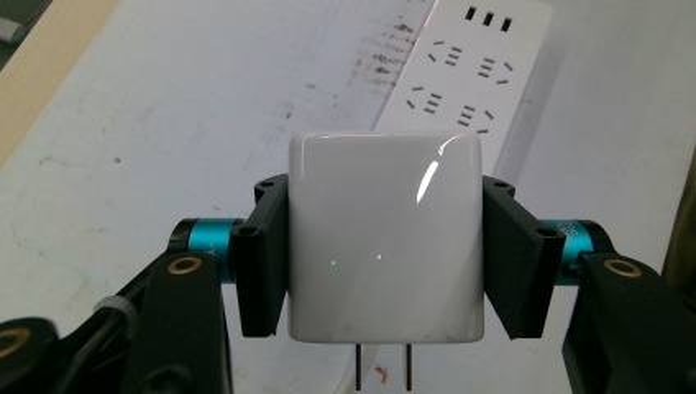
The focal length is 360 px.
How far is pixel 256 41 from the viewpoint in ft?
1.031

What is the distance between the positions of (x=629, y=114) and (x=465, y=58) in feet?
0.447

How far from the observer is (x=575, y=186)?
0.858 ft

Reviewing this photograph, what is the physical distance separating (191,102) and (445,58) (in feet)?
0.696

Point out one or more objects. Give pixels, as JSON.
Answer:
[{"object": "white charger block", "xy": [383, 238]}]

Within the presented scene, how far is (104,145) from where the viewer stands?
0.301 metres

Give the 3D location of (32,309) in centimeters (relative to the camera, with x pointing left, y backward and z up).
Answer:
(24.1, -27.0, -8.6)

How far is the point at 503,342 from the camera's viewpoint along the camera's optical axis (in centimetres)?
23.9

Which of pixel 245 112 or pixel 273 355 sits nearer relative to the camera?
pixel 273 355

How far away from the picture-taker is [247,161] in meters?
0.287

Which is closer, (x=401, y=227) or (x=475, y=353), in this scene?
(x=401, y=227)

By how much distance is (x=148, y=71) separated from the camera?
316 millimetres

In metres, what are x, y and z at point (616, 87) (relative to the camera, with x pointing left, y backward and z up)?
(-0.211, -0.278, 0.086)

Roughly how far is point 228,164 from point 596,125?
28.9 cm

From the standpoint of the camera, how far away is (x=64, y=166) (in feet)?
0.979

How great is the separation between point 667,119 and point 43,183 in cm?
50.1

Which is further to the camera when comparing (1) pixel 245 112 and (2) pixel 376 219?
(1) pixel 245 112

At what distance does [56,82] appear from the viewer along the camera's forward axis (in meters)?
0.321
